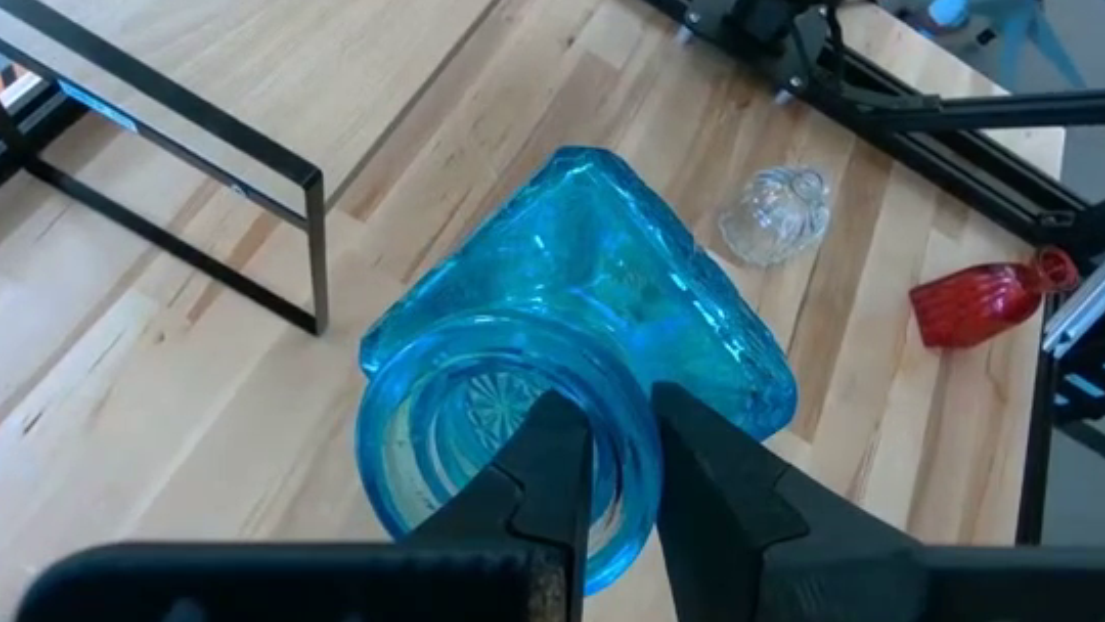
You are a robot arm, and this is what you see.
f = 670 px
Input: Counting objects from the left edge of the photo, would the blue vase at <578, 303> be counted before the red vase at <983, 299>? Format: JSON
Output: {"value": "yes"}
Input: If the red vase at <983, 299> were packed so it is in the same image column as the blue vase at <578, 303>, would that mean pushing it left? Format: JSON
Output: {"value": "yes"}
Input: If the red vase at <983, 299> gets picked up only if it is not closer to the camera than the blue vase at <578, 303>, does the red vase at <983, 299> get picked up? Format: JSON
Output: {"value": "yes"}
